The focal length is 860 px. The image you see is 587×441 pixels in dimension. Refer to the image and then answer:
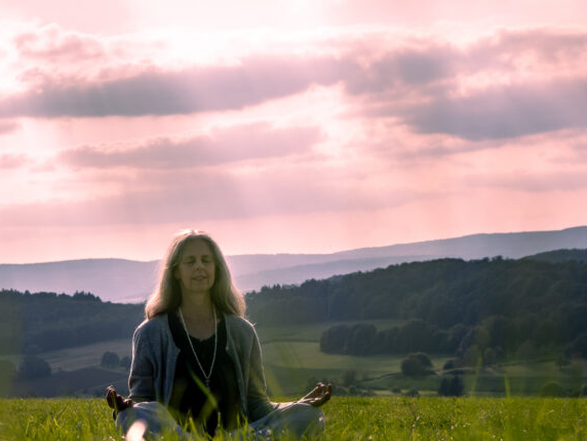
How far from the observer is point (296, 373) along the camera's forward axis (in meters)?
4.02

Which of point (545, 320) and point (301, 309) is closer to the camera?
point (545, 320)

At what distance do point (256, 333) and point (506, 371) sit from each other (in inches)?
262

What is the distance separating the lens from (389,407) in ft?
68.3

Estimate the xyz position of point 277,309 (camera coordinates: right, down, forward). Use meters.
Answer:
(-0.08, 0.47, 4.52)

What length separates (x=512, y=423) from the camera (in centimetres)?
368

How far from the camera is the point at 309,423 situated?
818 cm

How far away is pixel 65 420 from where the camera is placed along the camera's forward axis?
11.0 metres

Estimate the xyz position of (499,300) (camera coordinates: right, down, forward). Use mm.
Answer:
(938, 367, 3965)

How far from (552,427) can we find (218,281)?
6192 mm

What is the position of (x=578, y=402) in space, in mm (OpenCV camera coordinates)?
(1223, 783, 3734)

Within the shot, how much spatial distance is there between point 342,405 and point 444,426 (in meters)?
6.58

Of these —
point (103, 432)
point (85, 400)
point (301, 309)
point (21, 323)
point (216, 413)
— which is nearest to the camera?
point (21, 323)

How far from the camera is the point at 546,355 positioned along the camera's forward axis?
317 cm

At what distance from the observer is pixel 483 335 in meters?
3.54

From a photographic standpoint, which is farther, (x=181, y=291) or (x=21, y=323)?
(x=181, y=291)

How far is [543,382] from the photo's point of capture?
3.13 m

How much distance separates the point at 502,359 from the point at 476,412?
0.28 metres

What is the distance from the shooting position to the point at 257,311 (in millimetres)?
7069

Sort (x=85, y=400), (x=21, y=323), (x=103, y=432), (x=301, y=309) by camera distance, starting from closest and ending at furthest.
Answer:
(x=21, y=323), (x=301, y=309), (x=103, y=432), (x=85, y=400)

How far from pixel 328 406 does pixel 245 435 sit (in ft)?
42.8

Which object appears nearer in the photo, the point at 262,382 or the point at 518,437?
the point at 518,437

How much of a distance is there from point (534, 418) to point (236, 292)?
6.70m
